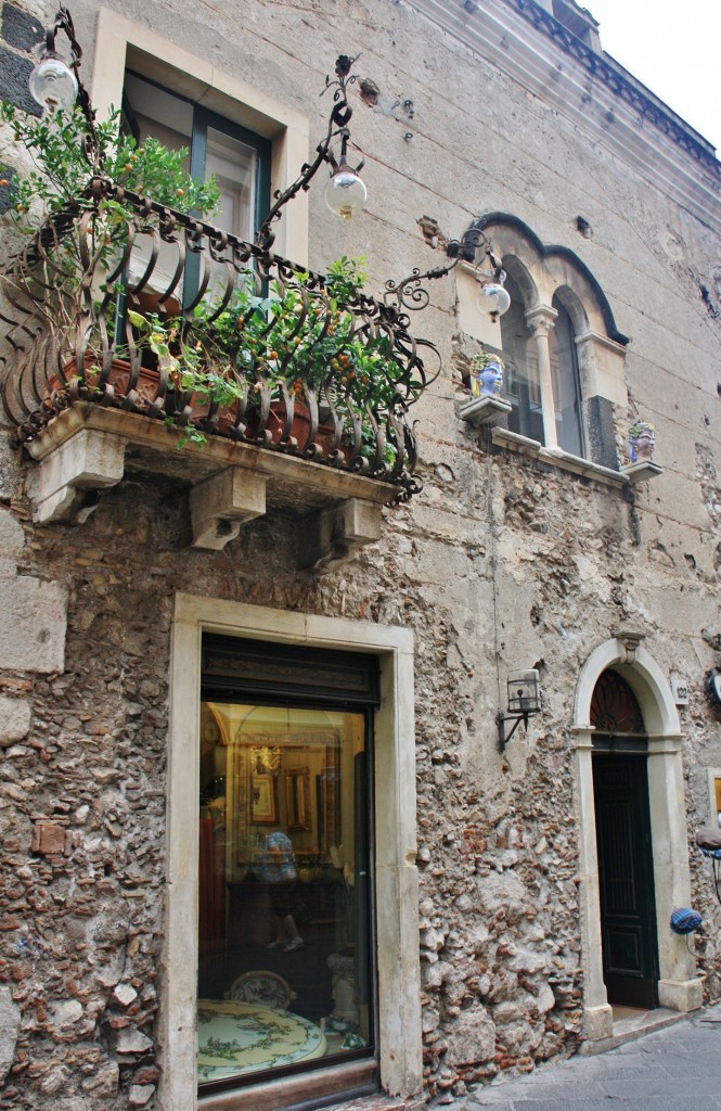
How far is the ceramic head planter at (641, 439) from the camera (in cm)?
764.5
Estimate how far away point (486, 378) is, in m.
6.352
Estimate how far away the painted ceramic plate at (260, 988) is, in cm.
475.4
